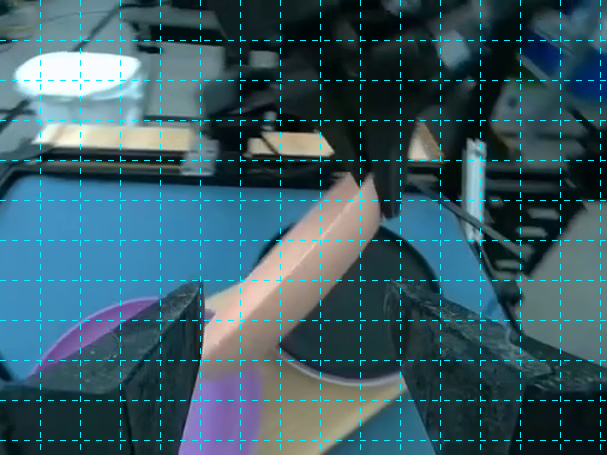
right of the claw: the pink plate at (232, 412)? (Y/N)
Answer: N
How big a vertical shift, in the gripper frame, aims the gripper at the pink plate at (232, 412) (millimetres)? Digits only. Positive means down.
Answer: +203
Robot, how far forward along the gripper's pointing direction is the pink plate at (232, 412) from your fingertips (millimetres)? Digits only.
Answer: 171
